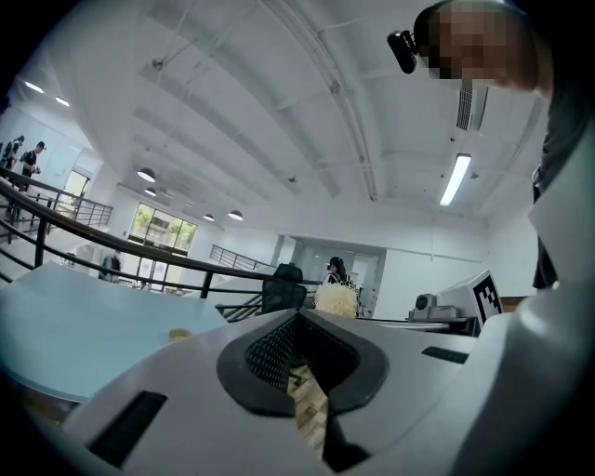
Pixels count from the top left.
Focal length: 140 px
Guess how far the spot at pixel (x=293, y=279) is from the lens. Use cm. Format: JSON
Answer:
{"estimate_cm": 159}
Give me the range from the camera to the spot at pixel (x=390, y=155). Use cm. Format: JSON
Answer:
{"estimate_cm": 218}
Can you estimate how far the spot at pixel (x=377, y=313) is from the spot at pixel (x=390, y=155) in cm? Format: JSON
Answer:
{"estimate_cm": 340}
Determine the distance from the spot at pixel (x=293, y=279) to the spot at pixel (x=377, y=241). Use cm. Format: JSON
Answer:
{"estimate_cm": 268}
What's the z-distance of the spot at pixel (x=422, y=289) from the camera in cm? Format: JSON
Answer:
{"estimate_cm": 238}
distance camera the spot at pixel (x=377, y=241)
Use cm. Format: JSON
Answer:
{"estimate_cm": 322}
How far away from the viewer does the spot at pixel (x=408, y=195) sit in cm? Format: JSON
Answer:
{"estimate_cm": 291}
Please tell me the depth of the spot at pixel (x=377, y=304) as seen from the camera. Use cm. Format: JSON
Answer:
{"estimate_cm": 282}
